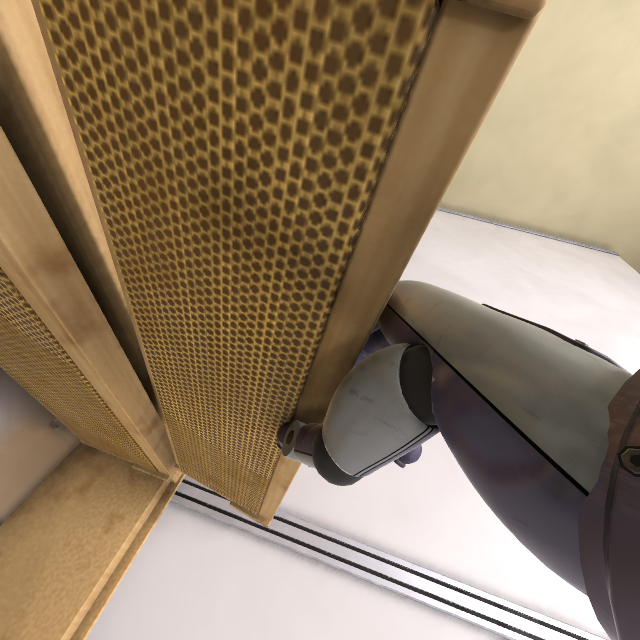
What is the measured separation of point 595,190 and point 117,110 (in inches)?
85.67

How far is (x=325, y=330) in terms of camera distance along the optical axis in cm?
11.3

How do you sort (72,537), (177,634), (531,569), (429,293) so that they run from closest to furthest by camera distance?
(429,293)
(72,537)
(177,634)
(531,569)

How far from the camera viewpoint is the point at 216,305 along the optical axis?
0.127 m

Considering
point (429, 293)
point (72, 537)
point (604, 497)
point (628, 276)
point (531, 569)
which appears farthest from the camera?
point (628, 276)

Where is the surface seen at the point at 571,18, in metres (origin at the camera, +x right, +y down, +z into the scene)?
(1.063, -1.274, 1.129)

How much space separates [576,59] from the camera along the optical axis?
3.916 feet

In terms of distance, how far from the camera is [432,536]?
0.440m

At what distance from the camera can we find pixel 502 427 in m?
0.052

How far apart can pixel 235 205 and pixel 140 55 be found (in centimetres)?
4.5

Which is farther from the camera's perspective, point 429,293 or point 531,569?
point 531,569

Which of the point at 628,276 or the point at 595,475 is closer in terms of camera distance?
the point at 595,475

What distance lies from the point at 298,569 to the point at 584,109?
82.26 inches

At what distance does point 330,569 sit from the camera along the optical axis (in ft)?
1.286

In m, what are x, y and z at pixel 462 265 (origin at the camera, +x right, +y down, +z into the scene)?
(0.621, -0.238, 1.165)

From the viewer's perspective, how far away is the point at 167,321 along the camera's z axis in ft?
0.492

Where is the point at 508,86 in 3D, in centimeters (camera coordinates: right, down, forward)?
(91.8, -113.8, 130.2)

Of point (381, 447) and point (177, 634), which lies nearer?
point (381, 447)

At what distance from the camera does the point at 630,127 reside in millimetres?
1277

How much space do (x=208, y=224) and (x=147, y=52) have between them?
47 mm

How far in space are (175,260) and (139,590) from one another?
1.565 ft

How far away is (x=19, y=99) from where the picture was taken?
0.118 m

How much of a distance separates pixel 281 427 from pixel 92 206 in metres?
0.169
